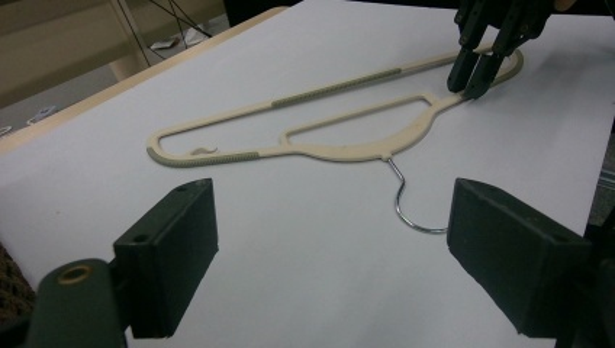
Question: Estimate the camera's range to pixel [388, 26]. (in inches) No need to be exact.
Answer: 19

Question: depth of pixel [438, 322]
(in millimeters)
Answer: 169

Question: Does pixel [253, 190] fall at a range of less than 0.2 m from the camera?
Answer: no

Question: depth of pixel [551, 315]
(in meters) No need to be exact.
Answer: 0.07

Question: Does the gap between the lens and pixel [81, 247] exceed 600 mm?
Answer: no

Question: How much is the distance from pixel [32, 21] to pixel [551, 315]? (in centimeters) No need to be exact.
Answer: 166

